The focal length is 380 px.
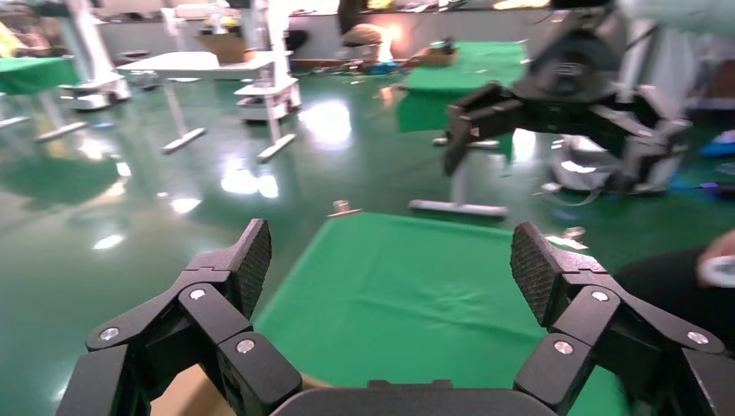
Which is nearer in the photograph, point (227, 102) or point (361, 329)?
point (361, 329)

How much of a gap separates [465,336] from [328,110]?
3320 millimetres

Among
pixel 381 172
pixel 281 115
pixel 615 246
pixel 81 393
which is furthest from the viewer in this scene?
pixel 281 115

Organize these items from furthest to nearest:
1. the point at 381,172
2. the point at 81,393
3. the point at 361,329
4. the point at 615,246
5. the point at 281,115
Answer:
the point at 281,115, the point at 381,172, the point at 615,246, the point at 361,329, the point at 81,393

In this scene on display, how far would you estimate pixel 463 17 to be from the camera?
423.3cm

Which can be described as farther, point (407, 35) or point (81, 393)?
point (407, 35)

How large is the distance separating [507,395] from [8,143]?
4.454 m

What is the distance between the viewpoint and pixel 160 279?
1747 mm

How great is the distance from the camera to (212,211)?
2214mm

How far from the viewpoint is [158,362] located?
9.7cm

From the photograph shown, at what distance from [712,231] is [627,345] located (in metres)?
2.399

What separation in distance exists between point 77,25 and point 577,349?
4.543 m

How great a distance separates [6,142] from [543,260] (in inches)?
176.40

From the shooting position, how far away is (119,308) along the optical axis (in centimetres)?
159.8

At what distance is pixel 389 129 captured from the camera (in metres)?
3.193

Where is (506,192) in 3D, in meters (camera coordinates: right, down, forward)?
(0.816, -0.116, 2.221)

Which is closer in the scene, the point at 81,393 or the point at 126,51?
the point at 81,393

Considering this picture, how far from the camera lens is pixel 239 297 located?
0.120m

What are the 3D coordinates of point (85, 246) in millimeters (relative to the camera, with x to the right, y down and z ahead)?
(-1491, 180, 1968)

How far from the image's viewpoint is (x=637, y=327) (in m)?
0.101

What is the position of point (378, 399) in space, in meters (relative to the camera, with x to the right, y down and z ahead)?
(0.002, 0.034, 0.069)

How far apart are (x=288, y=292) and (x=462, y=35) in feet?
14.462

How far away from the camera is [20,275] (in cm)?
180.2
